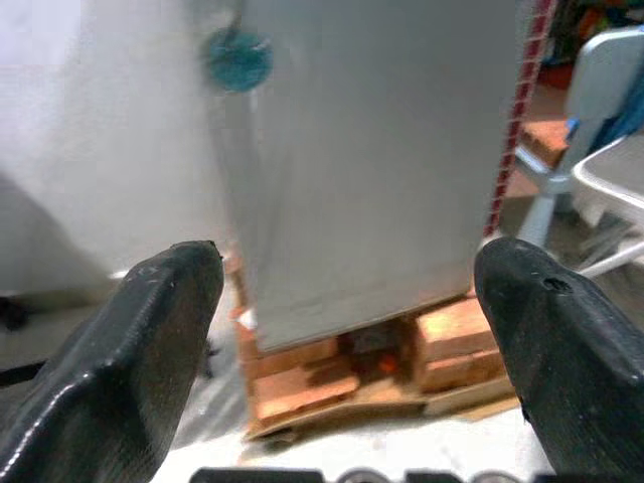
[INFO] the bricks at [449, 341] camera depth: 79.7 cm
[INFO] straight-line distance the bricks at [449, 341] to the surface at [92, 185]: 89.8 cm
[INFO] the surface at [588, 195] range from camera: 82.2 cm
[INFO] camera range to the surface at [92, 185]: 99.4 cm
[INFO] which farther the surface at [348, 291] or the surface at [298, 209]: the surface at [348, 291]
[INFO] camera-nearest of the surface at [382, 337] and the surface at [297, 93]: the surface at [297, 93]
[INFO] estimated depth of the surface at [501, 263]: 9.2 cm
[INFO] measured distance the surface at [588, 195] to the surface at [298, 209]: 61.7 cm
